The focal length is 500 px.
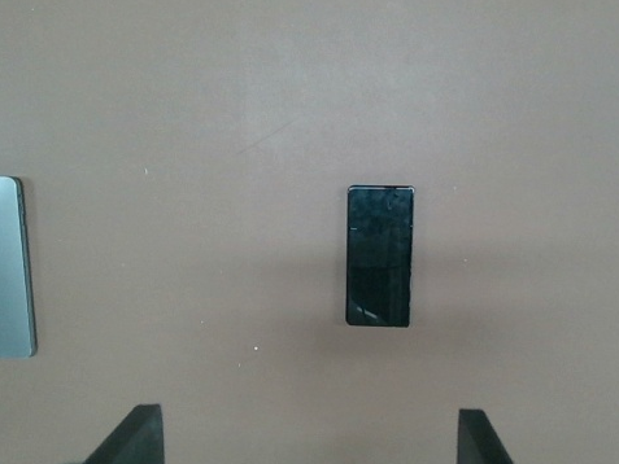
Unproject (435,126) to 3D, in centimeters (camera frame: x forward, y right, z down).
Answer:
(53.2, 13.6, -11.4)

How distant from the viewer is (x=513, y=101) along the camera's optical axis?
51.9cm

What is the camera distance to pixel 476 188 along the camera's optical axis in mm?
535

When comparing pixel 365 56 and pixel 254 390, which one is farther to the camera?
pixel 254 390

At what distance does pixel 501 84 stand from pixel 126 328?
1.649ft

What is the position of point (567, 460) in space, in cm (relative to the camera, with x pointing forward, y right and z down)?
(56.0, 30.3, 26.9)

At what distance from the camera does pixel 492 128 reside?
0.525 m

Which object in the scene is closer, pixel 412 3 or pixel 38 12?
pixel 412 3

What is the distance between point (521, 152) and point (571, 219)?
9.3 cm

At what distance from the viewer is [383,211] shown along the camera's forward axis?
0.546 meters

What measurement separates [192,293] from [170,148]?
0.543 feet

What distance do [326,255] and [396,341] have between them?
127 millimetres

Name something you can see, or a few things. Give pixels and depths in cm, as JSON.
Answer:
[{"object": "phone", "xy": [380, 257], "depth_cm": 55.2}]

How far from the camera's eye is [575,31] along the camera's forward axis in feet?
1.650

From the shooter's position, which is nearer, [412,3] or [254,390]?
[412,3]

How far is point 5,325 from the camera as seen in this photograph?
61.1 centimetres

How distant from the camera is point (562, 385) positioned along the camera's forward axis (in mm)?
550

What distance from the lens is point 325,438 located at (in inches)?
23.27
